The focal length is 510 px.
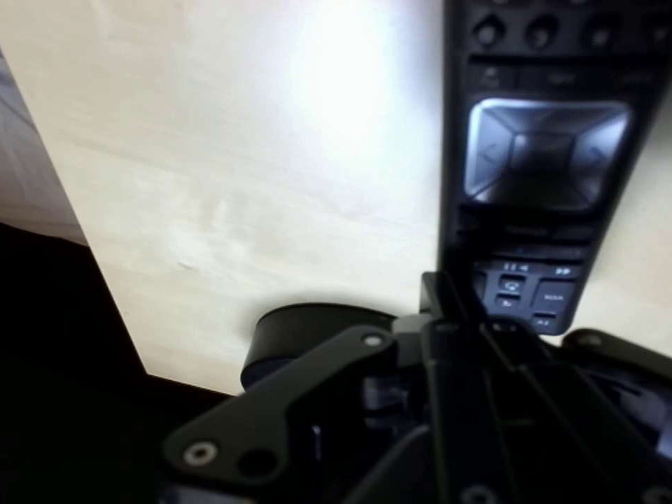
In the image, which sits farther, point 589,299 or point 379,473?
point 589,299

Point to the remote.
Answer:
[544, 153]

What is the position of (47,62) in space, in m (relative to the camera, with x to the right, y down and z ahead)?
(-0.092, -0.061, 0.167)

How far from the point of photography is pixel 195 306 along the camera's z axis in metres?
0.289

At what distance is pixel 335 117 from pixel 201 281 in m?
0.138

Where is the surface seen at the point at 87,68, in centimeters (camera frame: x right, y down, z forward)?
(-7.9, -5.8, 16.5)

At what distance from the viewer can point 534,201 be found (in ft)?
0.430

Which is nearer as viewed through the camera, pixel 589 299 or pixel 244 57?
pixel 244 57

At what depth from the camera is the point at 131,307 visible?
1.024 ft

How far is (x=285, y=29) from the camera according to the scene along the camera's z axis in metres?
0.137

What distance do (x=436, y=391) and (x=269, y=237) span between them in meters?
0.135

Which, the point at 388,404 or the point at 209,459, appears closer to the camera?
the point at 209,459

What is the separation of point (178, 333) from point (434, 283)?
0.219 meters

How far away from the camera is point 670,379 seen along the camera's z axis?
0.341ft

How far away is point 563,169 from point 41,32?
155 millimetres

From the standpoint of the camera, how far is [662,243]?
0.549 ft

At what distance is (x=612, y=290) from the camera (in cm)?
19.3

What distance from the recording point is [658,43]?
0.095 m
